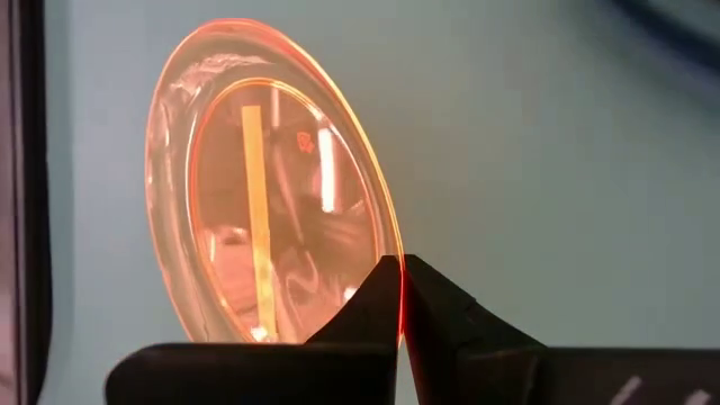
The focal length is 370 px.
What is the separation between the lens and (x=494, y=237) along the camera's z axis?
0.17 metres

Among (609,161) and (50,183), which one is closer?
(609,161)

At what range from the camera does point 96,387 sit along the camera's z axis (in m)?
0.28

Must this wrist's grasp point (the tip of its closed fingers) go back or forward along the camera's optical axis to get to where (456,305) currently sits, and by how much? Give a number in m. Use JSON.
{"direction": "back", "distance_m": 0.037}

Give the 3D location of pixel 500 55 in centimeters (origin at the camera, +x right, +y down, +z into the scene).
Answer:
(6.2, -6.8, 16.3)

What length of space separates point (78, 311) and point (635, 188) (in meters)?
0.39

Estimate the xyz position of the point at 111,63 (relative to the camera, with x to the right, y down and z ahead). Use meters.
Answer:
(-0.186, -0.106, 0.267)

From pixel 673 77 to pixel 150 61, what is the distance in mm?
292

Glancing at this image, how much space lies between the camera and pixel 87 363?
0.29 m

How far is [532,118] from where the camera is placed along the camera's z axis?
6.26 inches

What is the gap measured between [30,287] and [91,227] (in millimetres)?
79

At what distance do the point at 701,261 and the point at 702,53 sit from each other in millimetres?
76

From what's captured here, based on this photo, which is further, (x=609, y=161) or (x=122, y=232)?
(x=122, y=232)

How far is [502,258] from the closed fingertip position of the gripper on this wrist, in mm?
78

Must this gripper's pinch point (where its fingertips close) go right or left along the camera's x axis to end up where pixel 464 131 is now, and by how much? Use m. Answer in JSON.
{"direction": "right", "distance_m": 0.037}

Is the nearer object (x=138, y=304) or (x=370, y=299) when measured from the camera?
(x=370, y=299)

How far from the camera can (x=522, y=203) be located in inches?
6.39

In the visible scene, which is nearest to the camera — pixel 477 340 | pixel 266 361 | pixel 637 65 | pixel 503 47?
pixel 266 361

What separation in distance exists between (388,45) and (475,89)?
0.05 meters

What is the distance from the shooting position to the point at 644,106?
0.458 feet

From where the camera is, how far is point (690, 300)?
0.14m

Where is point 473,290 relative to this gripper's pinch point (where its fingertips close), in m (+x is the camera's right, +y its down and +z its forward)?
(0.042, 0.021, 0.063)

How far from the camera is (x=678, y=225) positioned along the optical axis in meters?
0.14

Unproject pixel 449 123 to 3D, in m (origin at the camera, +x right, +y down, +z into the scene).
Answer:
(0.041, -0.040, 0.174)

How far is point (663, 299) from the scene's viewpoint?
14.3 centimetres

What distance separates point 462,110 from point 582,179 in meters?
0.06

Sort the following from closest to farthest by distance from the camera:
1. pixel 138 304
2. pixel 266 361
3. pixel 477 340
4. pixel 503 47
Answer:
pixel 266 361, pixel 477 340, pixel 503 47, pixel 138 304
